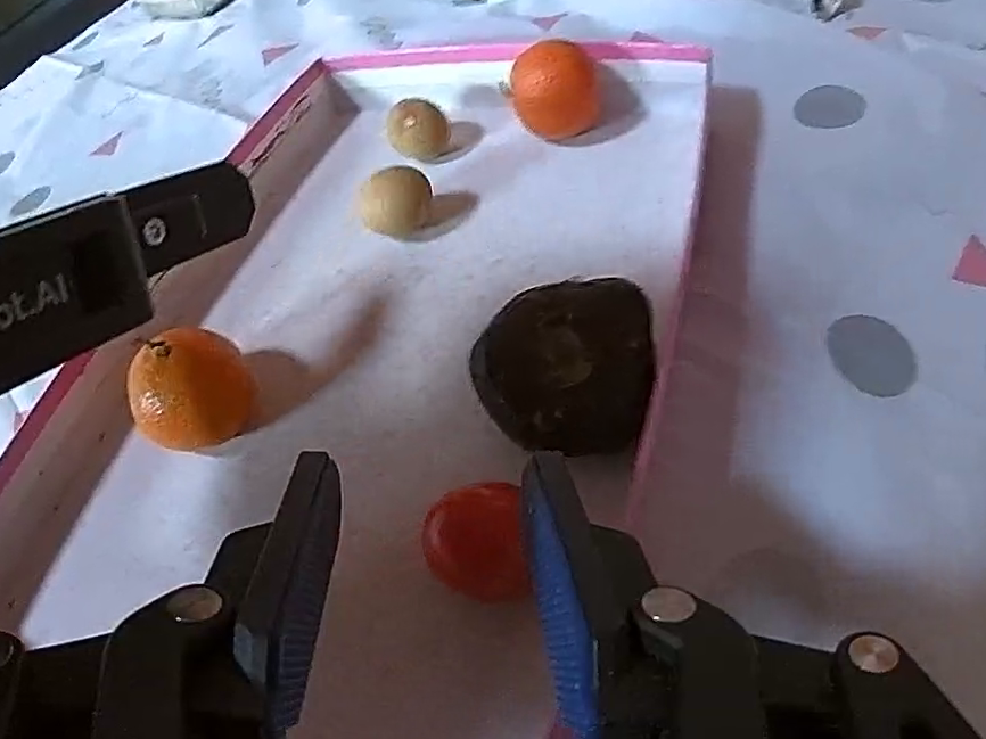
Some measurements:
In OpenGL-style texture coordinates with v = 0 at the bottom of the image, which has the greater v, the tomato seen at x=473, y=530 or the dark round fruit seen at x=560, y=370?
Options: the tomato | the dark round fruit
Answer:
the dark round fruit
If this photo were flipped upside down, would the tomato seen at x=473, y=530 appear below the dark round fruit seen at x=560, y=370?
Options: yes | no
Answer:
no
